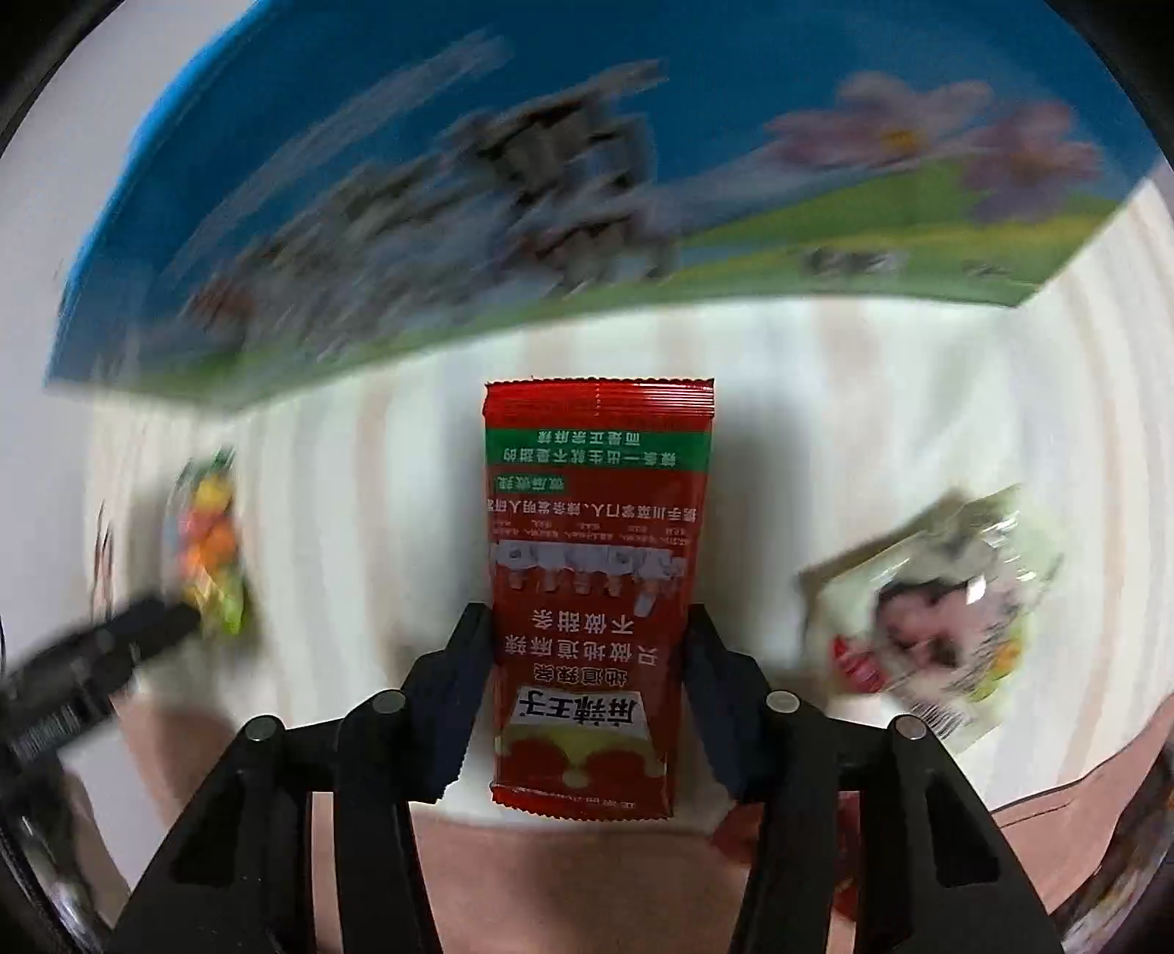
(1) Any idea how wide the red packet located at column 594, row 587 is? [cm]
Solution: 4.6 centimetres
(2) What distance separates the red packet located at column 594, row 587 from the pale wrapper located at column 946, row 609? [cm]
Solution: 9.3 centimetres
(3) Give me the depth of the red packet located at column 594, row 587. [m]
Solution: 0.101 metres
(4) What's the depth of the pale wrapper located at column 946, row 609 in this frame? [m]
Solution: 0.089 metres
